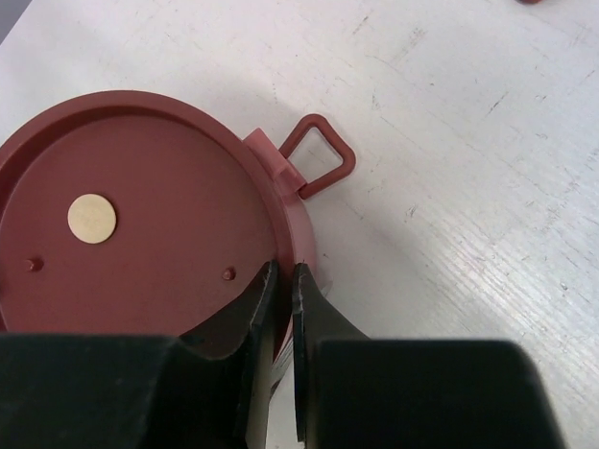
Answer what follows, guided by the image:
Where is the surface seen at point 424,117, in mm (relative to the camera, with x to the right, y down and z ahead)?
(67, -57, 200)

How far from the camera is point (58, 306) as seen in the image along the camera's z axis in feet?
0.528

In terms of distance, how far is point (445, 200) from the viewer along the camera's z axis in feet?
0.633

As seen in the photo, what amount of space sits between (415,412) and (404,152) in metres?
0.186

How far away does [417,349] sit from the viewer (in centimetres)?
3.3

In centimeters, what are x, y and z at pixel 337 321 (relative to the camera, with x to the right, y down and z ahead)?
(0.9, 2.3, 8.7)

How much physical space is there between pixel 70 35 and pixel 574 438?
0.394 meters

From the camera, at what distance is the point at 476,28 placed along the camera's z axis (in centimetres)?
19.7

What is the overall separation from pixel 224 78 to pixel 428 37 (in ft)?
0.402

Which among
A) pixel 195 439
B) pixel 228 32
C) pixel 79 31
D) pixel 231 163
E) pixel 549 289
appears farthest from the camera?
pixel 79 31

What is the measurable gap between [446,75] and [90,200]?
18.5 cm

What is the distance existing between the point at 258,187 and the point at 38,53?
10.27 inches

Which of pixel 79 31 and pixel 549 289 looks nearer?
pixel 549 289

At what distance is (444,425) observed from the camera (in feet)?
0.094

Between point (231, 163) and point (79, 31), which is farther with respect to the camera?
point (79, 31)

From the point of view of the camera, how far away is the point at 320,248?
0.686 feet

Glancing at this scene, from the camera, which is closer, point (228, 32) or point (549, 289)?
point (549, 289)

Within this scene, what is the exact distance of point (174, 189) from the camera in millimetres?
153

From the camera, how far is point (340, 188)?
0.687 feet

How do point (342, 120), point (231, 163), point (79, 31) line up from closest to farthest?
point (231, 163) → point (342, 120) → point (79, 31)

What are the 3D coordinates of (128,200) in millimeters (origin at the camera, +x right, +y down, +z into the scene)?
(-71, -10, 156)

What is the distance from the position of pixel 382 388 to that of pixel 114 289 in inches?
6.03

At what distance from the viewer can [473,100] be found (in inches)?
7.63
